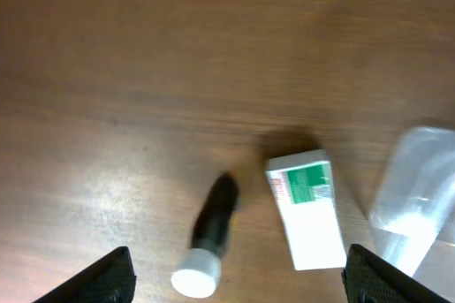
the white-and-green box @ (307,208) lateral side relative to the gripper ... Right
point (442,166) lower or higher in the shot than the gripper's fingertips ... Higher
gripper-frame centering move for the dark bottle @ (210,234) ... Left by 0.024 meters, then down by 0.079 meters
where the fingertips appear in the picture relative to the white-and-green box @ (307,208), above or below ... Below
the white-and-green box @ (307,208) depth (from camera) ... 0.256 meters
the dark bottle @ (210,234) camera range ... 0.224 meters
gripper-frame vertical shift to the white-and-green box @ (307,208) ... Down by 0.079 meters
